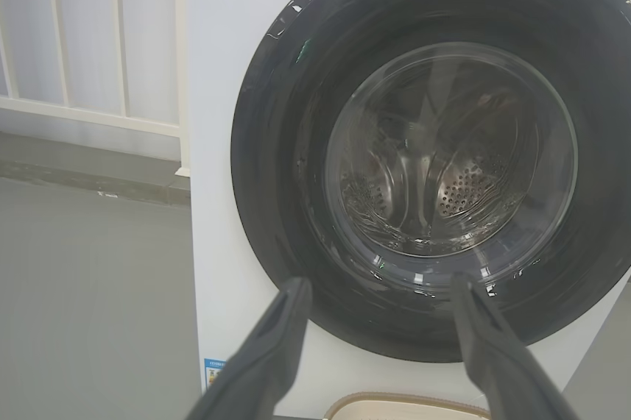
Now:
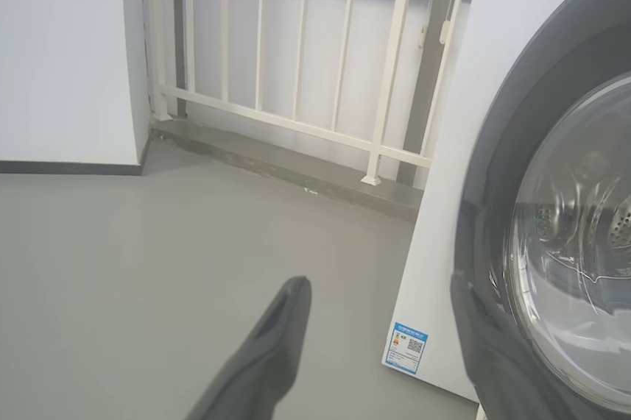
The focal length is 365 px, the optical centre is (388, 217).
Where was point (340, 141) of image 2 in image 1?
[138, 128]
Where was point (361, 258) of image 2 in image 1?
[178, 271]
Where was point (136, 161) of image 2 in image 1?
out of view
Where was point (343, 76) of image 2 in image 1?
[126, 46]
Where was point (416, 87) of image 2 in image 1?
hidden
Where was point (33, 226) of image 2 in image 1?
out of view
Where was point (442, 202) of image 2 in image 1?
[219, 203]
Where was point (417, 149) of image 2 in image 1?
hidden
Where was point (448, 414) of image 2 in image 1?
out of view
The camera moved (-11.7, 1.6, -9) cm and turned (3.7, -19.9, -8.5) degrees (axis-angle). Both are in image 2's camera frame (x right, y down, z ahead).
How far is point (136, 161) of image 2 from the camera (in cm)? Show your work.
In image 1: out of view, so can't triangulate
Depth by eye ~ 128.1 cm
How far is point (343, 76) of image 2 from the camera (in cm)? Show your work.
In image 1: (126, 46)
Lens distortion: too large to triangulate
Depth by eye ~ 129.9 cm
